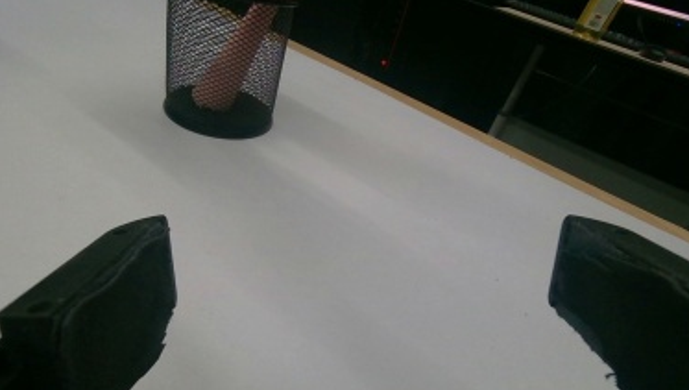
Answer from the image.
Query: The spot at (377,292) or the spot at (532,95), which one's closer?
Result: The spot at (377,292).
Query: Which is nearer to the camera, would you say: the spot at (579,159) or the spot at (37,74)?
Result: The spot at (37,74).
Query: What distance is the spot at (23,259) from the camera at in cm?
Result: About 15.9 cm.
